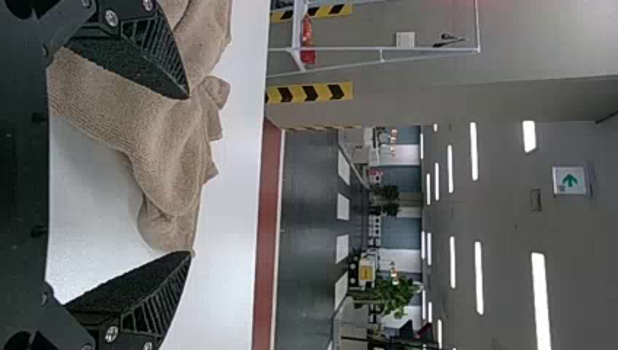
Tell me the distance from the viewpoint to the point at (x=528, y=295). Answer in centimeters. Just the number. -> 375.9
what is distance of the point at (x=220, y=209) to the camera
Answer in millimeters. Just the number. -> 485
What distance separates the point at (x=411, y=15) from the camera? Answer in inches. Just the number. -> 86.1
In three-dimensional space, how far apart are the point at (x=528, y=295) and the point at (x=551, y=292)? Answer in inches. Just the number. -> 24.5
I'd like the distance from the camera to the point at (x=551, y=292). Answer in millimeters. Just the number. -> 3205
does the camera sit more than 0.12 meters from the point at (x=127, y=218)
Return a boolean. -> True
